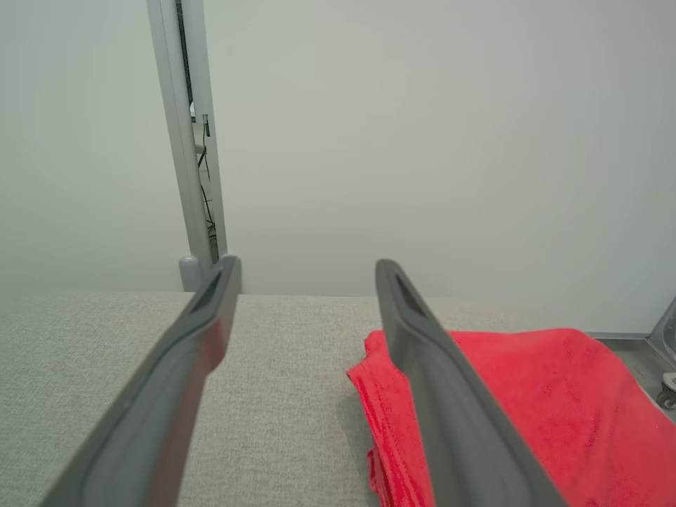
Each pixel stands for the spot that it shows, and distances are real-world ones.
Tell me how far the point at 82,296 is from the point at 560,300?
2.832 feet

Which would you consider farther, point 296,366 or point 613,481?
point 296,366

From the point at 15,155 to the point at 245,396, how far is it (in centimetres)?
60.3

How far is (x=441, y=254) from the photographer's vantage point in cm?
69.6

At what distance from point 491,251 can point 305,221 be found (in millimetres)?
368

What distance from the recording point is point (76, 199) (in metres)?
0.574

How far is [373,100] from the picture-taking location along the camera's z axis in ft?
1.797

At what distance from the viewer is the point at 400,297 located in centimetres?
9.3

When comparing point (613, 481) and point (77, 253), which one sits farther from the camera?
point (77, 253)

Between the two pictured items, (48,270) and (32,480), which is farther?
(48,270)

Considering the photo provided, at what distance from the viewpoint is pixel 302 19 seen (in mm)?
490

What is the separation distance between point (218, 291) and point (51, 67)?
0.628 metres

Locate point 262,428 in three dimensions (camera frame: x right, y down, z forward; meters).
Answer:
(-0.054, 0.124, 0.243)

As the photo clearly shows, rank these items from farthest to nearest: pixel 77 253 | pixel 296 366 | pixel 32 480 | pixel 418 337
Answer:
pixel 77 253 → pixel 296 366 → pixel 32 480 → pixel 418 337

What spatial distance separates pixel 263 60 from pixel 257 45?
0.073 feet

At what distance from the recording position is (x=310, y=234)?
2.163 feet

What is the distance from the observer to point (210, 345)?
0.265 feet

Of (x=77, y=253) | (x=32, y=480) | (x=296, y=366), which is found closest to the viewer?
(x=32, y=480)

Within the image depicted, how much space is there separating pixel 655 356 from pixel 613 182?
42.6 cm

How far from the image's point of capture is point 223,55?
1.648 ft

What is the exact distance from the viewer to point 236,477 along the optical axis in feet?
0.696

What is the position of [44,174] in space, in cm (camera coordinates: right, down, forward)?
(-50.2, -13.5, 54.8)

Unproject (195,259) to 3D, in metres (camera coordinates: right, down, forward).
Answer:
(-0.279, 0.011, 0.660)
